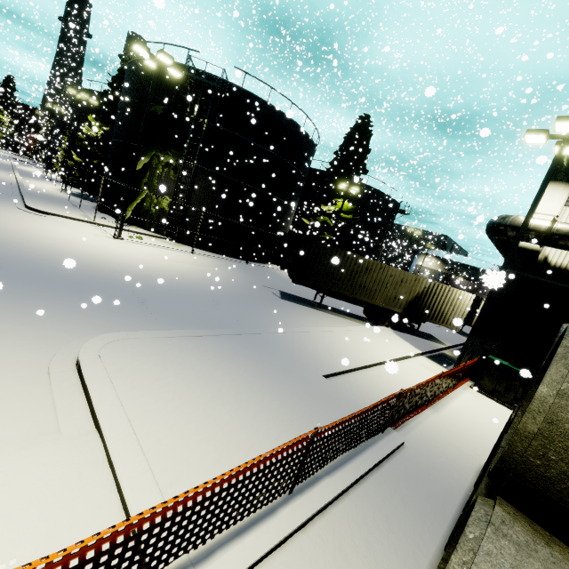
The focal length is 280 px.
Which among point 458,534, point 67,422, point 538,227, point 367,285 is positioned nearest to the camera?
point 458,534

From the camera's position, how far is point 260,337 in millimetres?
9141

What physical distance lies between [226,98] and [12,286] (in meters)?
19.0

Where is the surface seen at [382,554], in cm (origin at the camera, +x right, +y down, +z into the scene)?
(130, 357, 376)

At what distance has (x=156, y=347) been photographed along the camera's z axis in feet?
21.4

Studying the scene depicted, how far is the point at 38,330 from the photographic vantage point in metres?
6.13

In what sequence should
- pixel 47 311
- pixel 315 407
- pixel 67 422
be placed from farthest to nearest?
1. pixel 47 311
2. pixel 315 407
3. pixel 67 422

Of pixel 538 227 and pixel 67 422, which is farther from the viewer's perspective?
pixel 538 227

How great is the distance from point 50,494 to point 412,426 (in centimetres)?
721

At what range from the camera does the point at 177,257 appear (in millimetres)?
17328

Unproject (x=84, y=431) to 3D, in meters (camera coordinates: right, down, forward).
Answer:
(-2.87, 2.12, 4.09)

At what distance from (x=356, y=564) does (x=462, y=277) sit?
6097cm

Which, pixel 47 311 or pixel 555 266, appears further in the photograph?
pixel 555 266

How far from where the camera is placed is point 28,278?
27.2ft

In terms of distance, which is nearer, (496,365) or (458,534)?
(458,534)

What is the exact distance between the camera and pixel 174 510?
245 cm

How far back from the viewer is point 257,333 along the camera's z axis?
9.30 metres

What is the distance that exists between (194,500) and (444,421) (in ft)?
25.9

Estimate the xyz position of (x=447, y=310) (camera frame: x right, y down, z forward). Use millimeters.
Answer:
(9811, 1577, 17109)

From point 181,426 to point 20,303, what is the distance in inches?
222

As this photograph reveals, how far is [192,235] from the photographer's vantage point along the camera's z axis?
22438mm

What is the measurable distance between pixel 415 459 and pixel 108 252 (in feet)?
47.9

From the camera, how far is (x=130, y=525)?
2.19m
